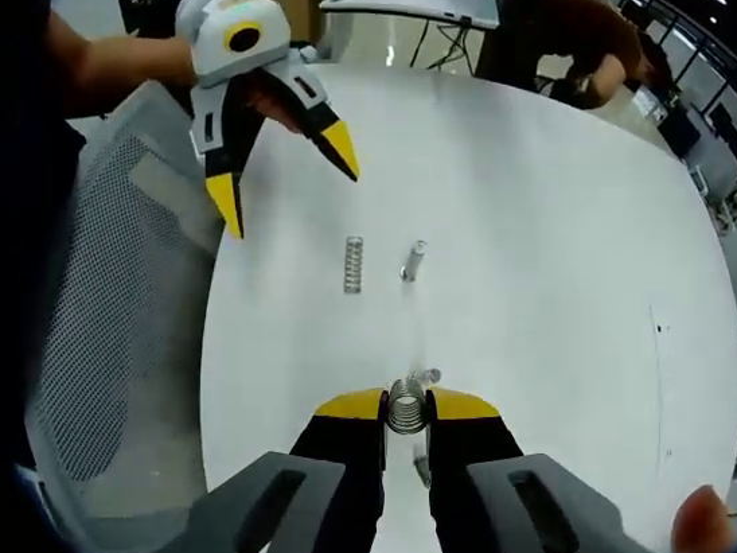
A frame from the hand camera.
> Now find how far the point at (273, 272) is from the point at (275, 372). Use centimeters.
The distance is about 9.3 cm.
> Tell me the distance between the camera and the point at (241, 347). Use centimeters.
It's 23.6 cm away.
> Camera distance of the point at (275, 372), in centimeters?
Around 23.0 cm.
